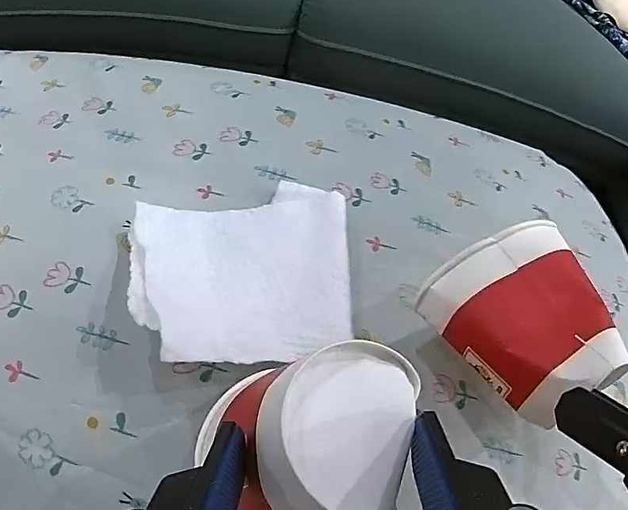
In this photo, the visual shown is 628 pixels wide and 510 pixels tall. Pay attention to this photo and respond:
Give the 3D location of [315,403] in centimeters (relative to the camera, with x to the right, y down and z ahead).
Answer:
(0.0, 3.5, 11.2)

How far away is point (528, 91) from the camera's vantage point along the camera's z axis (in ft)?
2.350

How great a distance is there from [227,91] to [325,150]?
8.4cm

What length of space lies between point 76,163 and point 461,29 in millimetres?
626

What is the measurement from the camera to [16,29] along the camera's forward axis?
60.6 cm

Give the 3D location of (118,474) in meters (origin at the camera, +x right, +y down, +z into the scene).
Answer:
(-0.079, 0.085, 0.168)

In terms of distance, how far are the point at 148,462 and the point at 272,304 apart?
3.66 inches

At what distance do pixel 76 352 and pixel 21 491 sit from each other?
0.218ft

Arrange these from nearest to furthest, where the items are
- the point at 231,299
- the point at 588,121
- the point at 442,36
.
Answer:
the point at 231,299, the point at 442,36, the point at 588,121

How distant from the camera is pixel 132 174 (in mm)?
262

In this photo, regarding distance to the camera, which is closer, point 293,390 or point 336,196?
point 293,390

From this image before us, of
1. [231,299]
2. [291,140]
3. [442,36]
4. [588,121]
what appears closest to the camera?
[231,299]

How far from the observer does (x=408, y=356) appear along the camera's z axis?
0.760 ft

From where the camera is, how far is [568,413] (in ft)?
0.530

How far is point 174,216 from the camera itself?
24.1cm

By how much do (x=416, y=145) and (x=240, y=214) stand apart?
150 millimetres

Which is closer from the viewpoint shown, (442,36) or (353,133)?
(353,133)

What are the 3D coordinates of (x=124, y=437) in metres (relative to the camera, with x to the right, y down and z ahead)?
(-0.078, 0.073, 0.177)

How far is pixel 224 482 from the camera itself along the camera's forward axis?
3.62 inches

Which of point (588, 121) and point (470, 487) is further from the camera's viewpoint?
point (588, 121)

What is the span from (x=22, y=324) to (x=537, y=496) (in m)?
0.261

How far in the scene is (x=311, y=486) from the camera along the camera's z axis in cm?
9.8

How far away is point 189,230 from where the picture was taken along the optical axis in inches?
9.43
